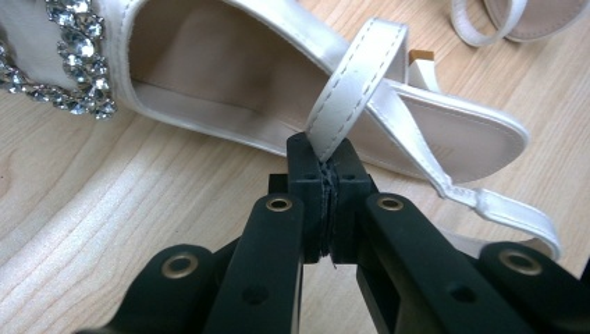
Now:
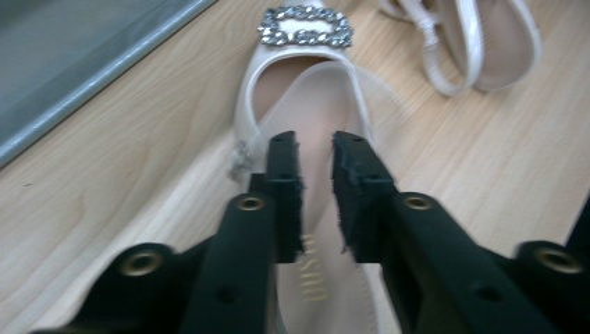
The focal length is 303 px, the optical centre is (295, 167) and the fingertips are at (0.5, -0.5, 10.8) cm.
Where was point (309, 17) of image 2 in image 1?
out of view
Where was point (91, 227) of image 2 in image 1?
[23, 201]
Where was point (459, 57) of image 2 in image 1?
[489, 2]
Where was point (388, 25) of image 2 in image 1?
out of view
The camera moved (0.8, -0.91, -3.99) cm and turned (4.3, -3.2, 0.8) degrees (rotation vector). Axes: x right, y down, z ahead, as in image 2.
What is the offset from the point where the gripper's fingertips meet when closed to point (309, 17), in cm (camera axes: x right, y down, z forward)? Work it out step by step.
In image 1: out of view, so can't triangulate
Estimated depth ≈ 18.8 cm
Right of the camera = (x - centre x) * depth / focal length = (309 - 295) * 18.8 / 303 = 0.9 cm
Down from the camera = (y - centre y) * depth / focal length = (17 - 167) * 18.8 / 303 = -9.3 cm
Offset = (right, down, depth) - fingertips = (0.9, -9.3, 18.8) - (0.5, -0.5, 10.8) = (0.4, -8.8, 8.0) cm
Is that point where the fingertips would close? no
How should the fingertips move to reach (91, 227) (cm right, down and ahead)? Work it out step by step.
In image 1: (23, 201)
Lens distortion: small
Corrected for the turn = (23, 201) rotated by (-4.3, 3.2, -0.8) degrees = (50, 226)
Parallax in x = 50 - 91 = -41 px
Pixels from centre = 50 - 295 = -245 px
Depth = (focal length * move right - pixels from centre * move ahead) / parallax = (303 * 0.8 - (-245) * (-3.99)) / (-41) = (242.4 - 977.55) / (-41) = -735.15 / (-41) = 17.9 cm
Right of the camera ≈ -12.2 cm
Down from the camera ≈ 3.6 cm
Offset = (right, down, depth) - fingertips = (-12.2, 3.6, 17.9) - (0.5, -0.5, 10.8) = (-12.7, 4.1, 7.1) cm
Is that point where the fingertips would close? no
